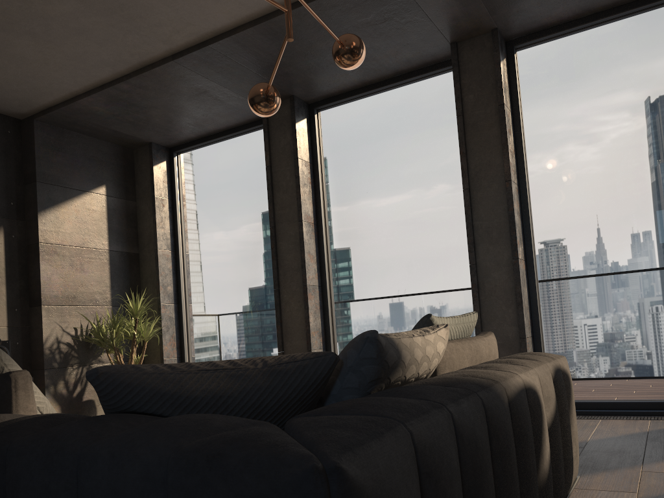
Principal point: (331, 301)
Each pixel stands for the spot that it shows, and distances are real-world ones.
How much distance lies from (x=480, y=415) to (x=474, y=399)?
4 cm

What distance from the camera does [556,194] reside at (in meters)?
4.48

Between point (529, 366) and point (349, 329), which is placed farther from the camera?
point (349, 329)

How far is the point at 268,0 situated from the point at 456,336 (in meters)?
1.64

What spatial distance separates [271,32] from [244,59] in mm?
467

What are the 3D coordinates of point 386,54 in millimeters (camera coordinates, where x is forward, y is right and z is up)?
(4743, 454, 2043)

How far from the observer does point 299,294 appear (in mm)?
5370

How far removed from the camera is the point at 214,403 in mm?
1186

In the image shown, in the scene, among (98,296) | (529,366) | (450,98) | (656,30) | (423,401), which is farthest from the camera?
(98,296)

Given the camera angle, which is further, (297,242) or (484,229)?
(297,242)

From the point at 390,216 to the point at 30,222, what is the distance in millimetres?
3454

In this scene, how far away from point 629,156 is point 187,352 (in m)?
4.72

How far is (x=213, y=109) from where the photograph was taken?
5.59m

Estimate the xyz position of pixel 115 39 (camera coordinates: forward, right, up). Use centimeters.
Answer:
(430, -162, 197)

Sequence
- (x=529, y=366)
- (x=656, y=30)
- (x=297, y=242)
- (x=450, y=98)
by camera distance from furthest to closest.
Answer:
1. (x=297, y=242)
2. (x=450, y=98)
3. (x=656, y=30)
4. (x=529, y=366)

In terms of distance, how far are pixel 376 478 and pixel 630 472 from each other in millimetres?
2334

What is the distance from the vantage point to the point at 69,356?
562cm

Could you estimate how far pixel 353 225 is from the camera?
5395 millimetres

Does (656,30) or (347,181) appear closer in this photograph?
(656,30)

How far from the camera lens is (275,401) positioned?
1.23m

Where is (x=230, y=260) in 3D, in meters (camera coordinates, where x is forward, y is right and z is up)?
(6.15, -1.09, 0.43)

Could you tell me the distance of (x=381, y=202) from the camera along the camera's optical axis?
5247 mm

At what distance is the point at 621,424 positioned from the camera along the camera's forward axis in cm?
379
